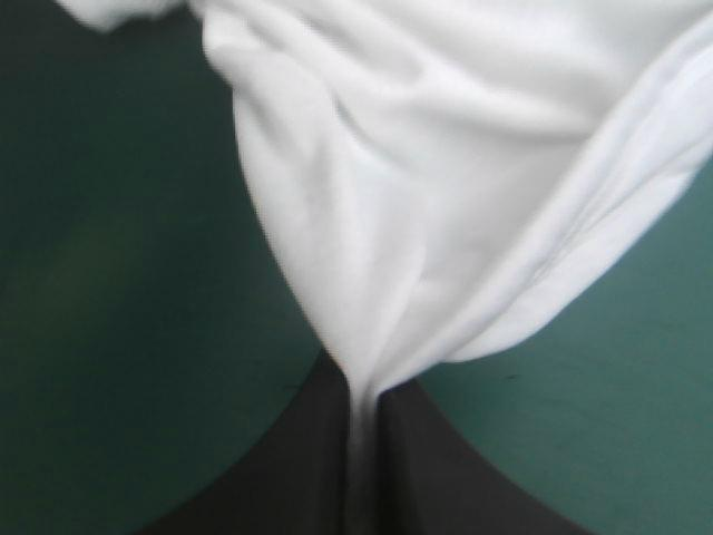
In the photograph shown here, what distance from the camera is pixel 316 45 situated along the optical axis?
0.191 metres

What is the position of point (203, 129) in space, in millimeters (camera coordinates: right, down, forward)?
(-57, -42, 207)

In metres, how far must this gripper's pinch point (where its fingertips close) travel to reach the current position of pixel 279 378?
0.086

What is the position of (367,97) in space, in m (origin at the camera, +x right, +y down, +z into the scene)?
(0.004, -0.049, 0.186)

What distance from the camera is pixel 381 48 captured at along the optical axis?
0.189 metres

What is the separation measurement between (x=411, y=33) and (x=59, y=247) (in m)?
0.151

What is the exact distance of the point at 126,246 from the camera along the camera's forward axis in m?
0.207

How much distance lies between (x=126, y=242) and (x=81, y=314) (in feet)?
0.105

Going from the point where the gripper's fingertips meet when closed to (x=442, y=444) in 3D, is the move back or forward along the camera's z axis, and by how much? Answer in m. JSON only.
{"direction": "back", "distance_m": 0.041}

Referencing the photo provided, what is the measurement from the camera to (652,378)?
0.194 metres

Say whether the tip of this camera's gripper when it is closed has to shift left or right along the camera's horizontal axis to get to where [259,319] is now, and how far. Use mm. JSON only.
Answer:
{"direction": "left", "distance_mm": 37}

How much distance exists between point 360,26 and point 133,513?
192mm

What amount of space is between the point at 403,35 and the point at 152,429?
168 mm

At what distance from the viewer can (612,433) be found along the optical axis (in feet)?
0.638

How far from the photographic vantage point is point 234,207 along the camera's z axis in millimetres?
204

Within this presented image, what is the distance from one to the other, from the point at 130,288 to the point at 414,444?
157 mm

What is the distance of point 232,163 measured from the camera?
0.673ft

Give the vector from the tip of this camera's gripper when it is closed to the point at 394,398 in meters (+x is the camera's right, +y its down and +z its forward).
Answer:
(0.005, -0.005, -0.028)

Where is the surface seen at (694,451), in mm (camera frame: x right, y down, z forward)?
(117, 73, 192)

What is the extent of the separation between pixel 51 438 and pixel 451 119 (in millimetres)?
186

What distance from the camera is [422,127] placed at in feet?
0.611

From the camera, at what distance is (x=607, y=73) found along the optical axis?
0.603 feet
